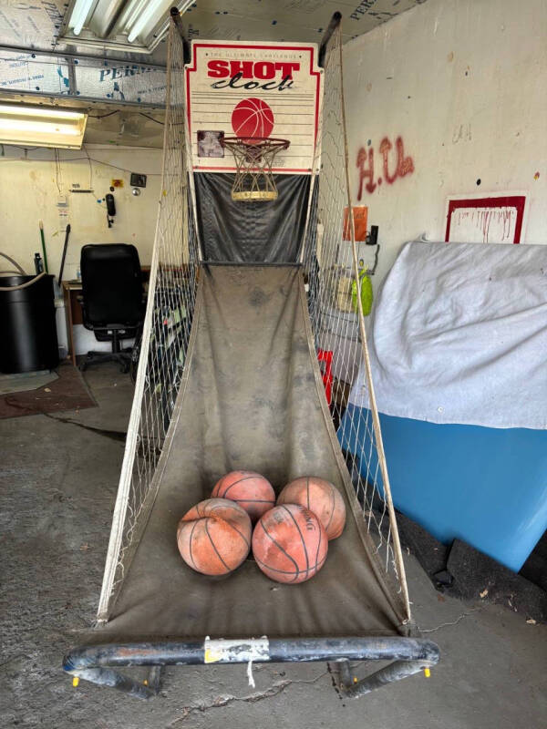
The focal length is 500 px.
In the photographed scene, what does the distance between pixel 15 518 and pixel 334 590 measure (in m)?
1.71

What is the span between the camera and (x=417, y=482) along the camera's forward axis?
2.27m

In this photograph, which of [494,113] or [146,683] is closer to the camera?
[146,683]

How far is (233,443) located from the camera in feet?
6.92

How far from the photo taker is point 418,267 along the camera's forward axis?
242 centimetres

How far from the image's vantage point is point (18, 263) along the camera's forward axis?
16.5ft

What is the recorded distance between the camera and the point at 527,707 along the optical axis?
4.83ft

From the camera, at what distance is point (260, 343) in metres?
2.38

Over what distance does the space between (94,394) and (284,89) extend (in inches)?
107

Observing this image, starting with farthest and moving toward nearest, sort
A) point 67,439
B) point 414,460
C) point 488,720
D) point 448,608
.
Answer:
1. point 67,439
2. point 414,460
3. point 448,608
4. point 488,720

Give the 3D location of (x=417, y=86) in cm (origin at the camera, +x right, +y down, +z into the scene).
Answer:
(74, -143, 257)

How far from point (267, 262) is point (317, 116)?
81cm

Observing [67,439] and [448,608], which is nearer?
[448,608]

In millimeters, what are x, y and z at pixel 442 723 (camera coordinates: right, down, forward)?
(483, 1027, 1430)

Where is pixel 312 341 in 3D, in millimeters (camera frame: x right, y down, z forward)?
(179, -108, 2314)

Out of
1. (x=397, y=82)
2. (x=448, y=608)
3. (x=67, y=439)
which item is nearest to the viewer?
(x=448, y=608)

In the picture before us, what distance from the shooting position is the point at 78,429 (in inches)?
133

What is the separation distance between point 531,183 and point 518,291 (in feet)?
1.40

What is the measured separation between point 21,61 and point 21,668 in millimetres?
3072

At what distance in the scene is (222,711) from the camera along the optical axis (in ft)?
4.82

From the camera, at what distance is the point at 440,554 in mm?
2027

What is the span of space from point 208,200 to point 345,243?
3.48 ft

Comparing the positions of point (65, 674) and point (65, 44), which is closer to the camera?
point (65, 674)
